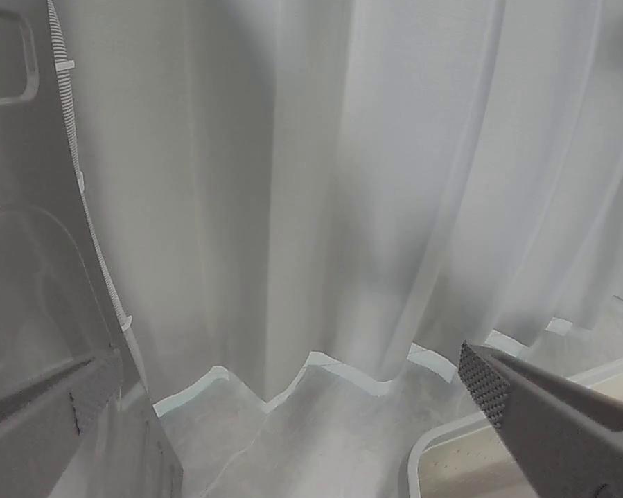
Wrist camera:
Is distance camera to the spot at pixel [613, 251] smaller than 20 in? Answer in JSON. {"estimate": false}
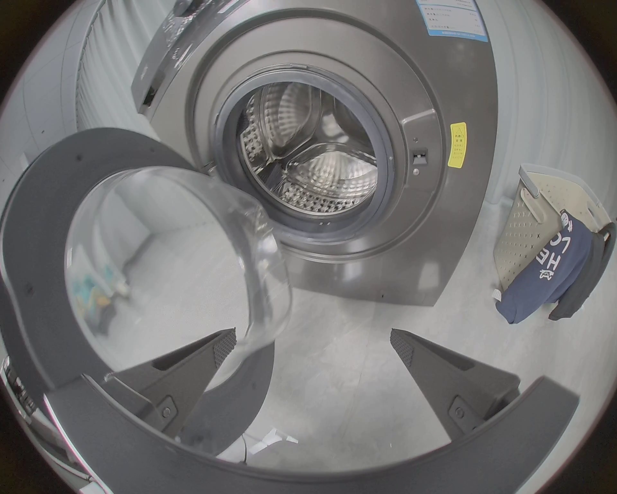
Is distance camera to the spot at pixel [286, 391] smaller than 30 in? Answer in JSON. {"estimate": true}
